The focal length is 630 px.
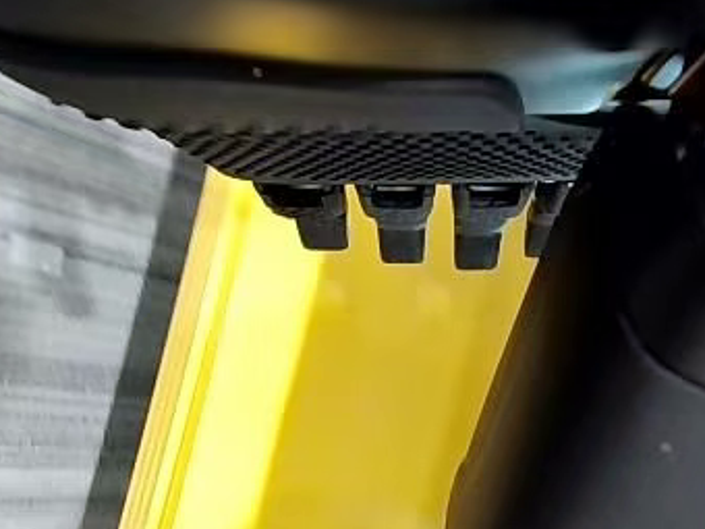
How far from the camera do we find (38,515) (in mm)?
694

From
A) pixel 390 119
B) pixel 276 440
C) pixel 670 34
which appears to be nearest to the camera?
pixel 670 34

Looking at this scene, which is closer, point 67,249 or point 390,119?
point 390,119

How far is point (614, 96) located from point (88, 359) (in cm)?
71.3

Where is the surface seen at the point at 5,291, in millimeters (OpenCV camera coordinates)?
(-321, 28, 648)

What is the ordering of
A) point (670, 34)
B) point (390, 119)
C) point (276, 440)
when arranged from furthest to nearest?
point (276, 440) → point (390, 119) → point (670, 34)

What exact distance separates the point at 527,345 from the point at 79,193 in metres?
0.666

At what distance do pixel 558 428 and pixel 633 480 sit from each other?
0.010 m

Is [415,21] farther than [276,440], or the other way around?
[276,440]

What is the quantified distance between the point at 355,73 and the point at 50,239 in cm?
66.3

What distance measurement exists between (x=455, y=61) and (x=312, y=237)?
0.318 ft

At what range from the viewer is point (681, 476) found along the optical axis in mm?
64

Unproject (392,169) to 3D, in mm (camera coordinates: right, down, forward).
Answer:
(6, -14, 95)

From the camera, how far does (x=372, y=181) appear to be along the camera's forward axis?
101mm

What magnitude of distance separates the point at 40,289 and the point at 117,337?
8.9 centimetres

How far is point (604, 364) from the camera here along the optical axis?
0.064 m

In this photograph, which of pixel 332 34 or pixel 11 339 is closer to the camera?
pixel 332 34

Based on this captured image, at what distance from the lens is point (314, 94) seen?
0.070 meters

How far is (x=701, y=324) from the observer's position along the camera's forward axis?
0.186 feet

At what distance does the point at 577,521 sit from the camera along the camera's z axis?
0.072 m

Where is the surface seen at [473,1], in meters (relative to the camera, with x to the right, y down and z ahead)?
(0.010, -0.022, 0.054)

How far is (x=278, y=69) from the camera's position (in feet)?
0.219

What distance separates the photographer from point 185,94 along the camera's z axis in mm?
73
